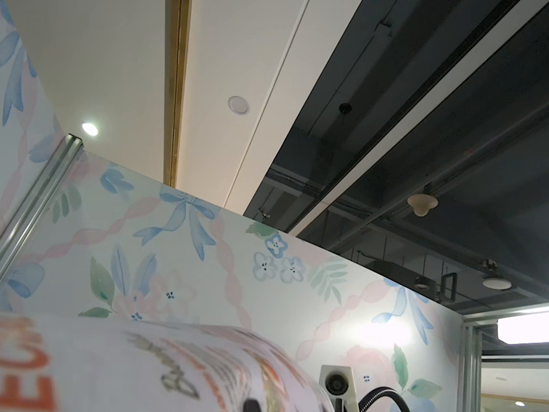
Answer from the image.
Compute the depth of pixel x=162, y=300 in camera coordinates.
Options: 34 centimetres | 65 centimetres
65 centimetres
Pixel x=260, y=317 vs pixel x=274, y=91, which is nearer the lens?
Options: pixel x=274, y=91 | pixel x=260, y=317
pixel x=260, y=317
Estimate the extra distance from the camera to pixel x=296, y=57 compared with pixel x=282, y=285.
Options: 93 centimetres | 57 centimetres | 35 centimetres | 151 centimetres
93 centimetres
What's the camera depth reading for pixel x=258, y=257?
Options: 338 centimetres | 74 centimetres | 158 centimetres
74 centimetres
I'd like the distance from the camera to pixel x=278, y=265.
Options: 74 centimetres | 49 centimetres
74 centimetres
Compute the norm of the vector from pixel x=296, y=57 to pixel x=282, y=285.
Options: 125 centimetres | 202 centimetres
125 centimetres
